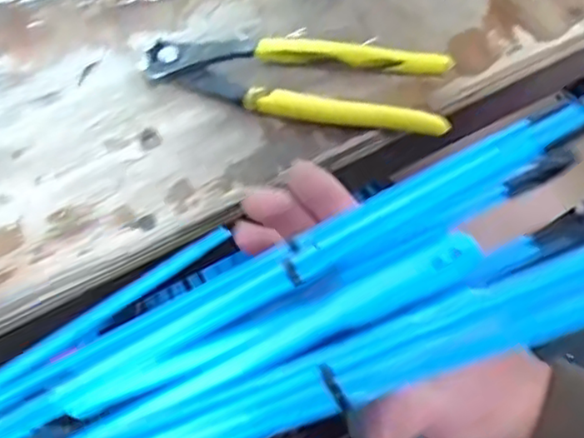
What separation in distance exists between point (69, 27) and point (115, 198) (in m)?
0.128

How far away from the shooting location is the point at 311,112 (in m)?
0.334

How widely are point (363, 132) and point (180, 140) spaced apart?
0.097 metres

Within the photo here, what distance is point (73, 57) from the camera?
1.224 ft

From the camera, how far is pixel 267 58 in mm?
354

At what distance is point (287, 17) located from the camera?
384 mm

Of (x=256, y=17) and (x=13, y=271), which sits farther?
(x=256, y=17)

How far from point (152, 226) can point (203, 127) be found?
0.206 ft

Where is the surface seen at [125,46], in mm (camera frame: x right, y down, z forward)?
(-96, -100, 376)

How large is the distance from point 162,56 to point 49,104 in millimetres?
67

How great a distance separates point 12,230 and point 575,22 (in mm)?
332

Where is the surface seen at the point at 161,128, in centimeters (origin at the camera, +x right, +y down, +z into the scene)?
(-7.0, -4.8, 34.5)

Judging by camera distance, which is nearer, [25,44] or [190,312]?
[190,312]

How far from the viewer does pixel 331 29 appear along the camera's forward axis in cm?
38.3

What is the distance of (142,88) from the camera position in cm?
35.8

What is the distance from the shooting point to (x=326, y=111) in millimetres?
333

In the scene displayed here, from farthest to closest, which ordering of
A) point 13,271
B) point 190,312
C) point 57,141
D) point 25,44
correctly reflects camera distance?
point 25,44
point 57,141
point 13,271
point 190,312

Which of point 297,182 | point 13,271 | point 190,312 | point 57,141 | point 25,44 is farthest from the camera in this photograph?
point 25,44

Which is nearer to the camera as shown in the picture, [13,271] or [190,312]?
[190,312]

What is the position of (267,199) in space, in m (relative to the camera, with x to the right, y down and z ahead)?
(-0.010, -0.008, 0.270)

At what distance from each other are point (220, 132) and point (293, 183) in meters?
0.087

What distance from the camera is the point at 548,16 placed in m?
0.374

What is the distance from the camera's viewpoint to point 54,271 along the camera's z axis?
309mm
